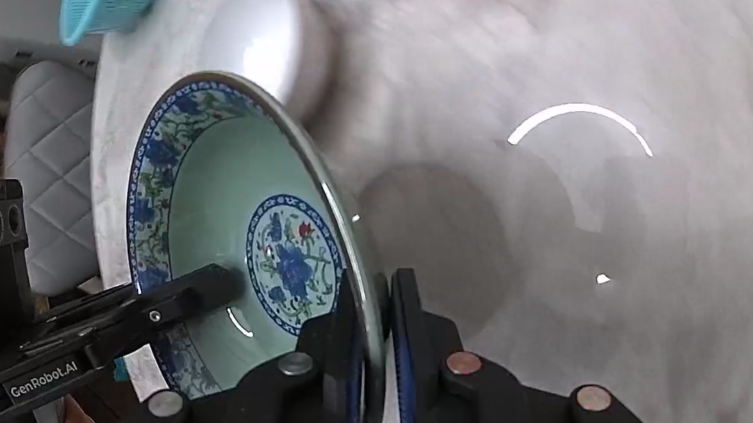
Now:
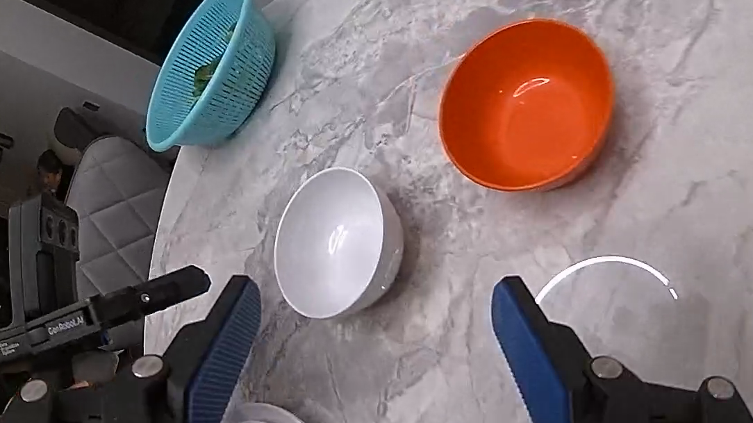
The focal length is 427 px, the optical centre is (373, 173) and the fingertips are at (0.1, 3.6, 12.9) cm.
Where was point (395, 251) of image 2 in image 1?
[322, 57]
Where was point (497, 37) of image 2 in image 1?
out of view
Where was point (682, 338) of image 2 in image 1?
[683, 98]
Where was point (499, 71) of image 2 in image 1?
out of view
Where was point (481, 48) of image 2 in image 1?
out of view
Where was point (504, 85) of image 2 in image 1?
out of view
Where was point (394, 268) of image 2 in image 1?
[322, 76]
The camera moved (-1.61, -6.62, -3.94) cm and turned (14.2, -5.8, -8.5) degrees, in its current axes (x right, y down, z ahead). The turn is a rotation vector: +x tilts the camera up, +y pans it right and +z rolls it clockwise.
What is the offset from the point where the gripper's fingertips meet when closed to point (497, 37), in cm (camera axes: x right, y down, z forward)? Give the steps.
Match in image 1: out of view, so can't triangulate
Depth by eye ≈ 26.1 cm
Right of the camera ≈ 8.1 cm
Down from the camera ≈ -8.9 cm
Offset = (right, down, depth) − fingertips = (8.1, -8.9, 26.1) − (0.1, 3.6, 12.9) = (8.0, -12.5, 13.2) cm
Is that point where the fingertips would close? no
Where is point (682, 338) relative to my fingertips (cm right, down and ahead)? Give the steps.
Match in image 1: (683, 98)
Lens distortion: too large to triangulate
Depth by eye ≈ 17.5 cm
Right of the camera ≈ 16.9 cm
Down from the camera ≈ 9.0 cm
Offset = (right, down, depth) − fingertips = (16.9, 9.0, 17.5) − (0.1, 3.6, 12.9) = (16.8, 5.4, 4.6) cm
Is that point where the fingertips would close? no
